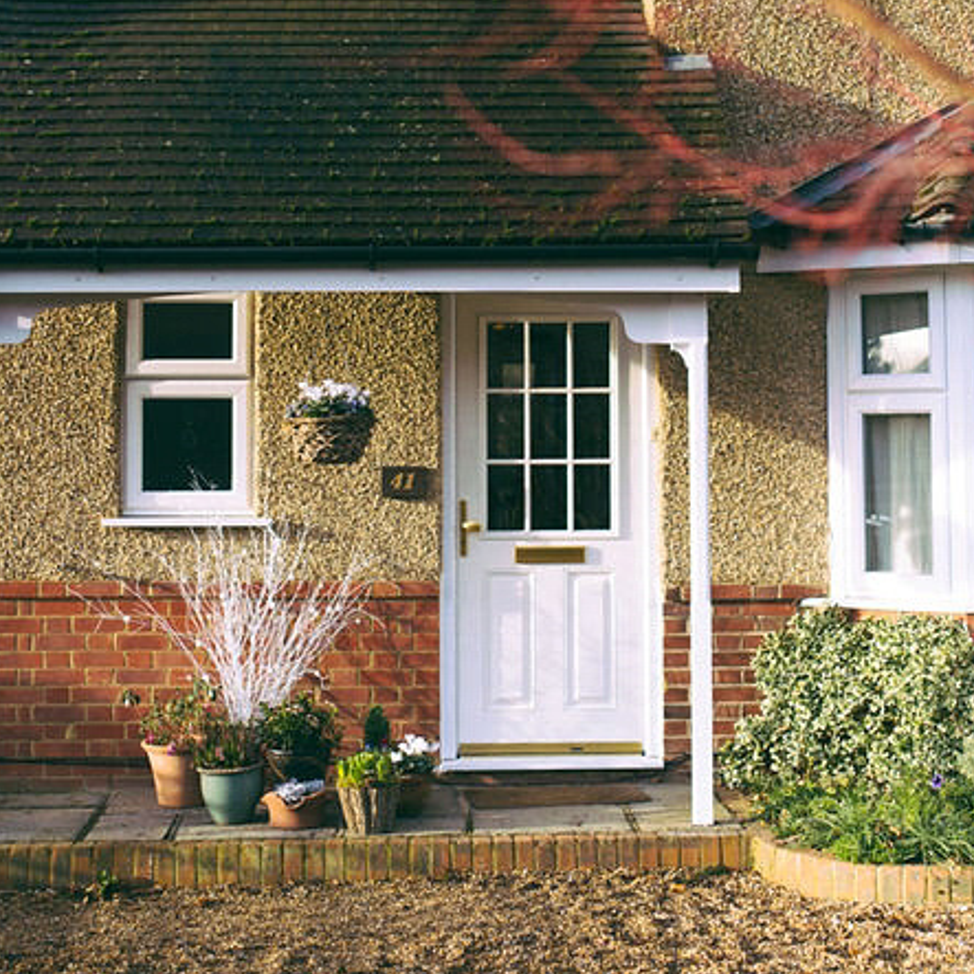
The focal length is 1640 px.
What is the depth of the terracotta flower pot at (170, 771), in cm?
809.4
